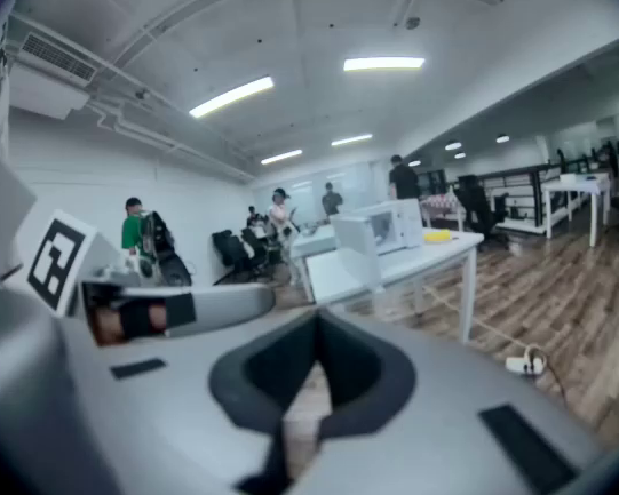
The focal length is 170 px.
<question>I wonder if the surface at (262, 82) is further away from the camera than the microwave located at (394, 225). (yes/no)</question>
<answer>yes</answer>
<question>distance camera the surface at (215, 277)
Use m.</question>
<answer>About 3.624 m.</answer>
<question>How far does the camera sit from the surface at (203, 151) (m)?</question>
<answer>The surface at (203, 151) sits about 3.333 m away.</answer>
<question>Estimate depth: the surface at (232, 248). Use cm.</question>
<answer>Roughly 323.7 cm.</answer>
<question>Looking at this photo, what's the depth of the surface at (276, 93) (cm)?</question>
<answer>Maybe 288.9 cm.</answer>
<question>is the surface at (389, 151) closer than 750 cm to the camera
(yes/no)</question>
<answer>yes</answer>
